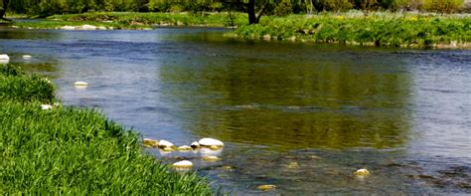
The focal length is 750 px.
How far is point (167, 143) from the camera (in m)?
16.547
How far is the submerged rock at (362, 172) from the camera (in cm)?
1457.0
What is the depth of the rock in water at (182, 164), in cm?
1462.5
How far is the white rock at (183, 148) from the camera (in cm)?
1656.2
